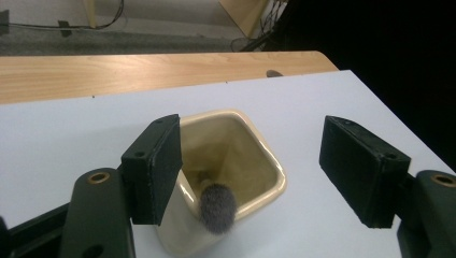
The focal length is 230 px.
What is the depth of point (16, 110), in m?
0.247
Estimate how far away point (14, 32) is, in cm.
120.1
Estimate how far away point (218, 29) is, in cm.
193.7
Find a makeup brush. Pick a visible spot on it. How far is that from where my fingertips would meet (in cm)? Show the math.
Where the fingertips would meet: at (247, 144), depth ≈ 11.4 cm
Makeup brush: at (217, 201), depth ≈ 11.8 cm
Forward = object depth - fingertip depth = 11.8 - 11.4 = 0.4 cm
Right of the fingertips ≈ -1.5 cm
Down from the fingertips ≈ 2.9 cm
Total distance = √(forward² + right² + down²) = √(0.4² + (-1.5)² + 2.9²) = 3.3 cm
